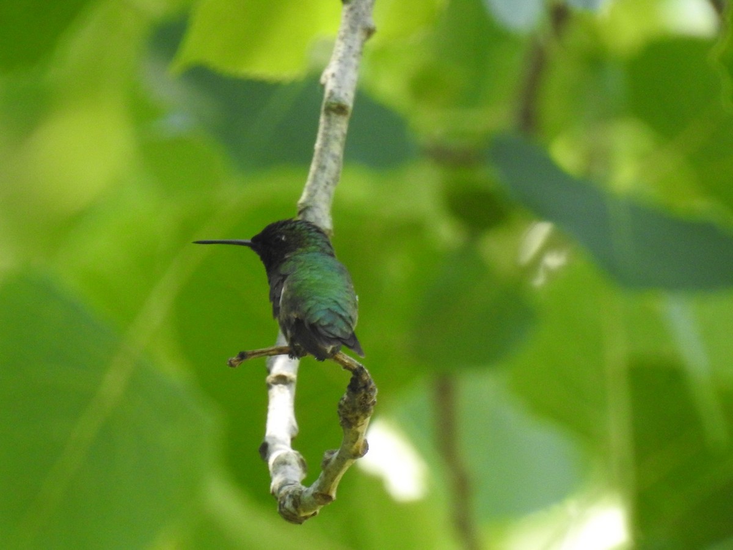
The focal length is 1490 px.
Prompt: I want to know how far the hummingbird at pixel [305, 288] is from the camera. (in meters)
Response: 0.399 meters

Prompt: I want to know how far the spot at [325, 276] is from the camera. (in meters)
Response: 0.406 meters

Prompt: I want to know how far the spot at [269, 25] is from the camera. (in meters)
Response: 0.446 meters

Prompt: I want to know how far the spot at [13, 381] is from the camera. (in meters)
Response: 0.574 meters

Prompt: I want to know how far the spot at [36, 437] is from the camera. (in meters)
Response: 0.568 meters

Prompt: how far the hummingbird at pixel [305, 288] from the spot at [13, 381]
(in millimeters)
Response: 215 millimeters

